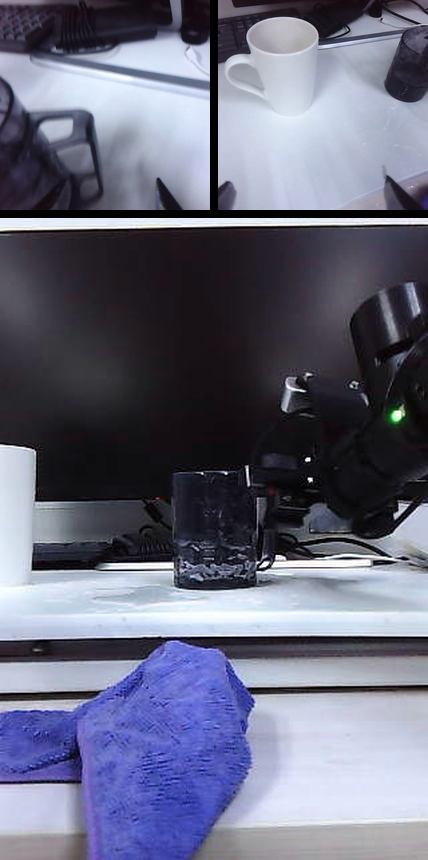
> Distance of the square handle at (76, 149) from the gripper fingertips? (in centimetres) Leave out the unit.
9.0
